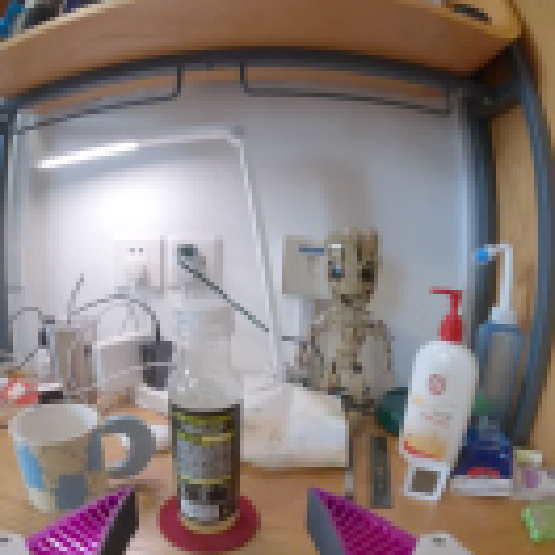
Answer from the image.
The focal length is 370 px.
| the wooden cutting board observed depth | No wooden cutting board visible. |
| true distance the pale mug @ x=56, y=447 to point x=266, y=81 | 0.584 m. |
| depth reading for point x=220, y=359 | 0.235 m. |
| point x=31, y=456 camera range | 0.210 m. |
